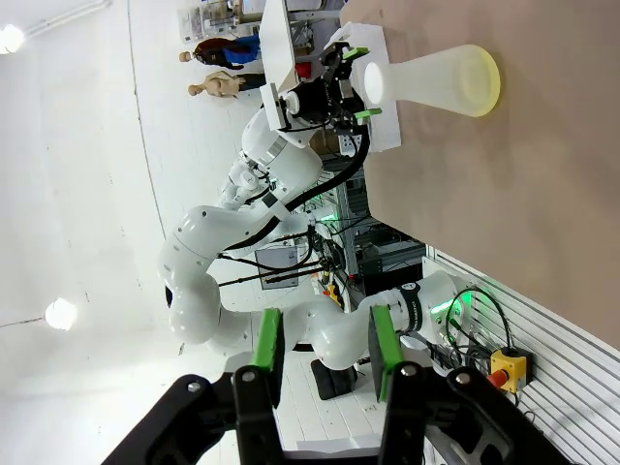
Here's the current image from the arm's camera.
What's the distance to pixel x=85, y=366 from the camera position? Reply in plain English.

355 cm or so.

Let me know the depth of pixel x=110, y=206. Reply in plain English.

It's about 405 cm away.

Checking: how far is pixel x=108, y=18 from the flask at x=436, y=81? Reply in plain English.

Around 496 cm, point to point.

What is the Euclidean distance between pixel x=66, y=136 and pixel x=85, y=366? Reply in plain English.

About 295 cm, straight-line.

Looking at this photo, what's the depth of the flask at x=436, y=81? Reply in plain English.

Depth: 35 cm.

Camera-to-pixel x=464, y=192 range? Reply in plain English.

That's 53 cm.

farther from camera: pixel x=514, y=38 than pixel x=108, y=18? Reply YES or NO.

NO

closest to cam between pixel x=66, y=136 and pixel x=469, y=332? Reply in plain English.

Pixel x=469, y=332 sits closer.

